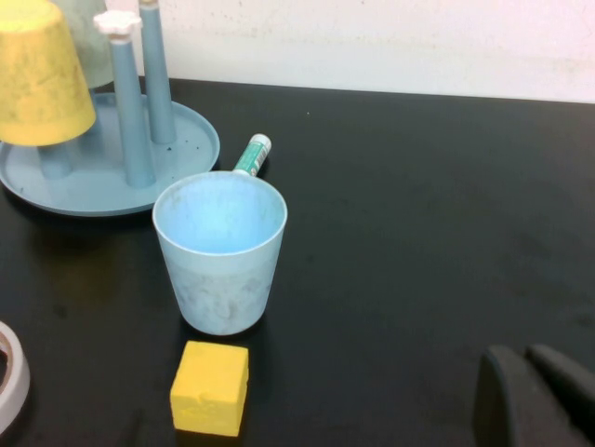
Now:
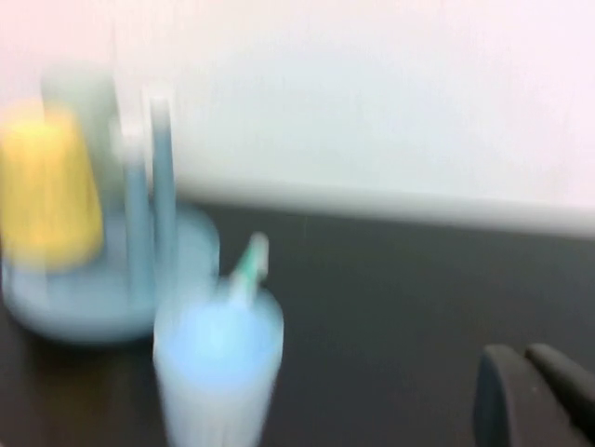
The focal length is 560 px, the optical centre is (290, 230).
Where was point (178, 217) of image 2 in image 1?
[173, 104]
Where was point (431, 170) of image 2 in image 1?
[445, 48]
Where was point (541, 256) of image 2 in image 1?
[557, 138]
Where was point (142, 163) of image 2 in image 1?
[131, 40]
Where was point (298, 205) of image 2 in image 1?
[302, 90]
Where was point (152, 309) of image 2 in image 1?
[153, 199]
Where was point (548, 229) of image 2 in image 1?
[565, 110]
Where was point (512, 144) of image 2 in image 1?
[533, 17]
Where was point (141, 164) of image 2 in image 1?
[130, 41]
